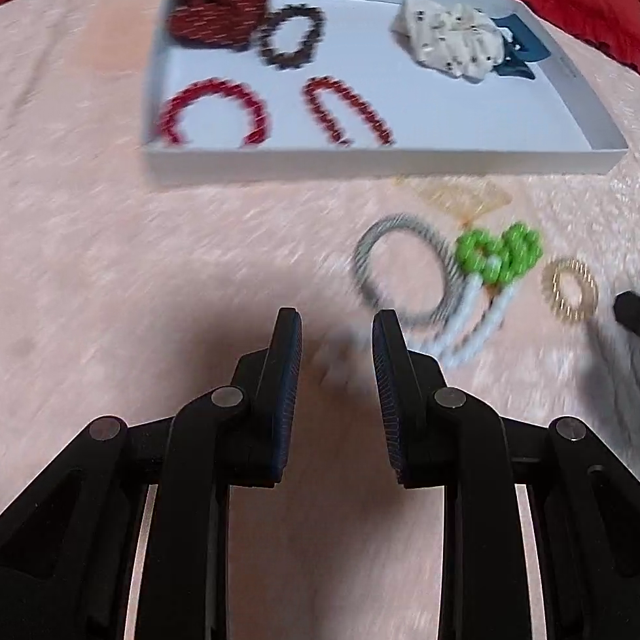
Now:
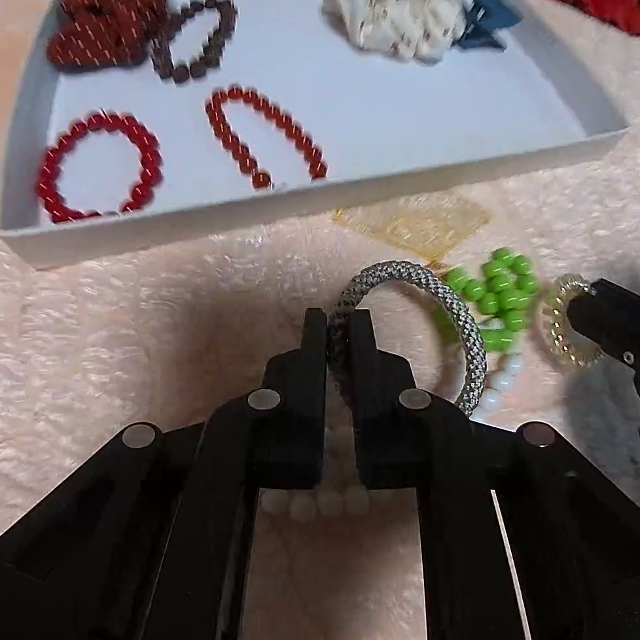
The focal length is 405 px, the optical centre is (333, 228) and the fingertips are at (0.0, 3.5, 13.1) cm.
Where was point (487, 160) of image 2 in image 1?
[512, 152]
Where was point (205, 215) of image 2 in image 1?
[307, 157]
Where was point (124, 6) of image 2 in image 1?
[238, 1]
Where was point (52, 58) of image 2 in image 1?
[171, 30]
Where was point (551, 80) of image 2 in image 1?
[569, 106]
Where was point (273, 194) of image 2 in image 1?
[363, 151]
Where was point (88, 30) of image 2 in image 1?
[202, 14]
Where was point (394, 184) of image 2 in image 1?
[444, 160]
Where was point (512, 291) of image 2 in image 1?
[523, 253]
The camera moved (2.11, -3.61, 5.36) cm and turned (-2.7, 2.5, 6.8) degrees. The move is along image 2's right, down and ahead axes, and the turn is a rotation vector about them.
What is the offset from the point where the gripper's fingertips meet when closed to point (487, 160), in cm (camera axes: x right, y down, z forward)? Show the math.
Match in image 1: (512, 152)
Lens distortion: too large to triangulate
Depth ≈ 16.3 cm
Right of the camera ≈ 6.6 cm
Down from the camera ≈ -2.9 cm
From the fingertips = (right, down, depth) - fingertips = (6.6, -2.9, 16.3) - (0.0, 3.5, 13.1) = (6.6, -6.4, 3.2) cm
Between the fingers? no
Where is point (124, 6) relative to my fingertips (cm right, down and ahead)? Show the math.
Match in image 1: (238, 1)
Lens distortion: too large to triangulate
Depth ≈ 18.2 cm
Right of the camera ≈ -11.9 cm
Down from the camera ≈ -12.6 cm
From the fingertips = (right, down, depth) - fingertips = (-11.9, -12.6, 18.2) - (0.0, 3.5, 13.1) = (-11.9, -16.1, 5.1) cm
Between the fingers? no
